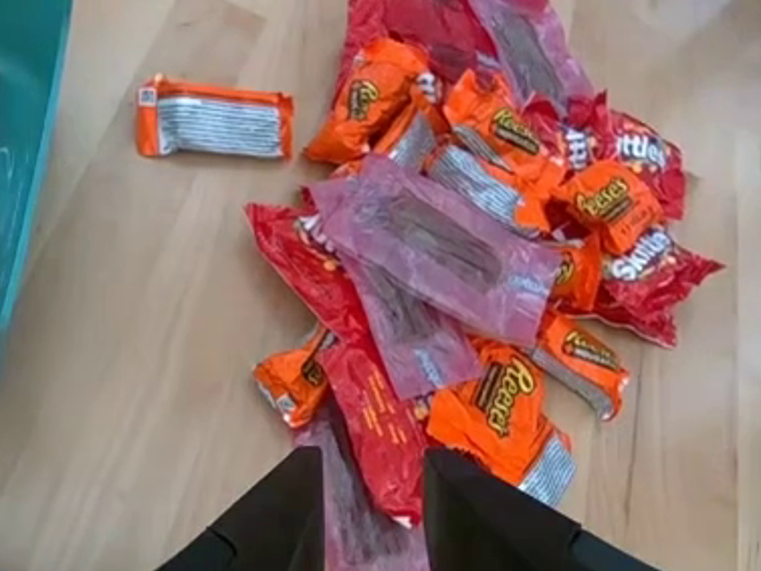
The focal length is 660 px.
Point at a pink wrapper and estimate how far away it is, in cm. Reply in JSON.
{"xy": [402, 224], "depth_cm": 31.3}
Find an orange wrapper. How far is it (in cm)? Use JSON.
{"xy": [388, 71], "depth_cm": 33.6}
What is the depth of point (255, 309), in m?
0.307
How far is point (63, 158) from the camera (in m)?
0.304
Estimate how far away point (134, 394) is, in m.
0.277
